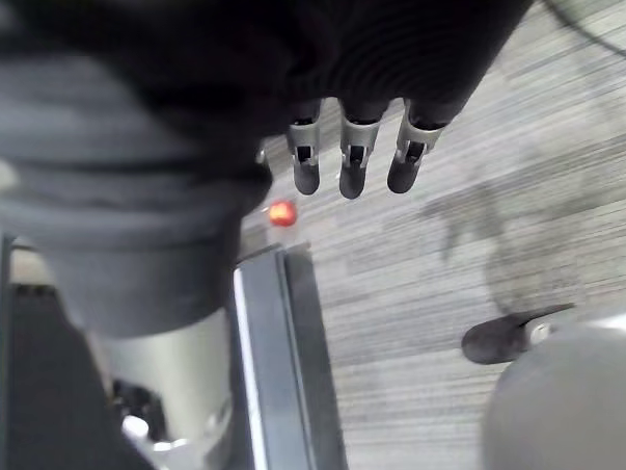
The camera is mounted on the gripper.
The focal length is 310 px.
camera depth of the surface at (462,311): 54.8 centimetres.
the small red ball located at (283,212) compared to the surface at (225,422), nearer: The surface at (225,422).
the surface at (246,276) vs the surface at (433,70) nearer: The surface at (433,70).
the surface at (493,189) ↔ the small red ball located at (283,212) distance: 40.5 centimetres.
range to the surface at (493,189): 56.5 centimetres.
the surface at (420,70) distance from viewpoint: 7.1 centimetres.
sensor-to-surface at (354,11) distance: 5.7 centimetres.
